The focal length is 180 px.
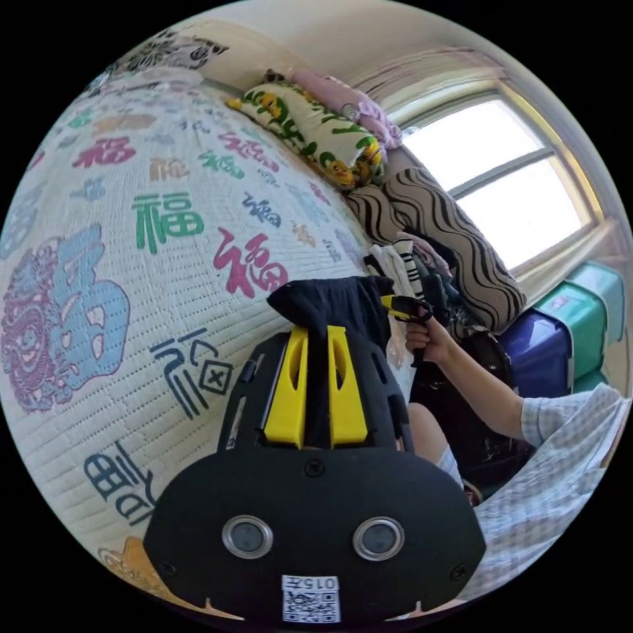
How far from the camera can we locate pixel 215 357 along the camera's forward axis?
0.173 metres

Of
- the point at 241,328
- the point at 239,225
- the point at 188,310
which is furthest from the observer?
the point at 239,225

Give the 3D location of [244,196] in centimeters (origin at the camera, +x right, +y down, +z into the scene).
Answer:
(-14.3, -24.9, 29.5)

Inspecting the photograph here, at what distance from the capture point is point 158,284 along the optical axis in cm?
14.9

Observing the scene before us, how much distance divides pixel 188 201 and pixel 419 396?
38.74 inches

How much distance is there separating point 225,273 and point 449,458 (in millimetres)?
636

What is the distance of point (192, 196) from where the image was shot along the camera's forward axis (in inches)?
8.17

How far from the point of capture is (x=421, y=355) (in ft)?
1.091

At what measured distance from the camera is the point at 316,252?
0.407 meters

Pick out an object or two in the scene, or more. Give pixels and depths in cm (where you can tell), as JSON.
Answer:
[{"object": "black short sleeve", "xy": [336, 303]}, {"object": "quilted bed", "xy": [165, 264], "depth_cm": 16.0}, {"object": "window", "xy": [508, 179]}]

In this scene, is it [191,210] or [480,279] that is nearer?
[191,210]

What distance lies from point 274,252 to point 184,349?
21.6 cm

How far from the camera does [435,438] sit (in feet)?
1.267

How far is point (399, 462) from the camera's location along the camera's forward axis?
0.148 ft

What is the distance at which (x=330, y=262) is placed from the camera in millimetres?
436

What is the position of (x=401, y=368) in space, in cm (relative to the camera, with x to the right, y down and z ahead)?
(25.1, 13.6, 51.9)

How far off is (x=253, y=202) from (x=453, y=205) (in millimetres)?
1109

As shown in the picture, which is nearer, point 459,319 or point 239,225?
point 239,225
